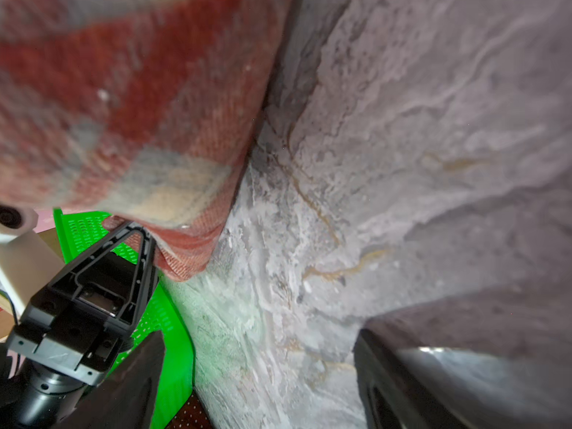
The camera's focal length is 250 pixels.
vertical gripper-frame offset to the dotted cloth at (x=193, y=409)? down 0.390 m
Does the end effector need a leftward or rightward shift to align with the basket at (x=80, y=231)? left
Would the dotted cloth at (x=193, y=409) remain out ahead of the end effector after it moves 0.4 m forward? Answer yes or no. no
Would you need to slide right to line up with the dotted cloth at (x=193, y=409)? Answer yes or no. no
